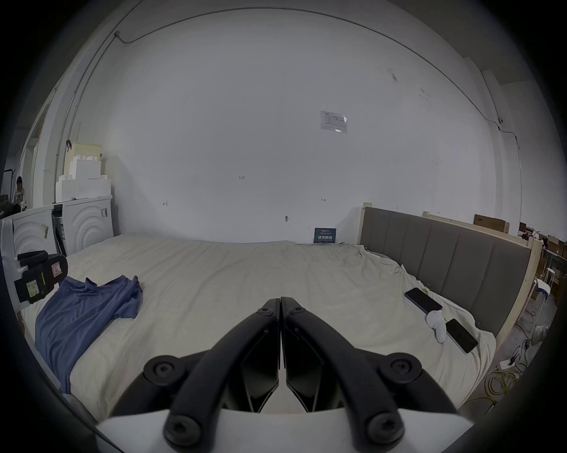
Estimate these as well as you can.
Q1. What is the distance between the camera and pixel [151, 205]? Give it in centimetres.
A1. 111.2 cm

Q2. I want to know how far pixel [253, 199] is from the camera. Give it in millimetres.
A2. 1180 mm

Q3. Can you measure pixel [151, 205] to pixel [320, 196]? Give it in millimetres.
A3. 1373 mm

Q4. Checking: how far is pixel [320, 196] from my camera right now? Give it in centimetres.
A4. 121.6 cm

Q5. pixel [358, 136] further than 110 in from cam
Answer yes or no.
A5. No

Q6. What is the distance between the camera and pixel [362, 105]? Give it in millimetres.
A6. 1089 mm

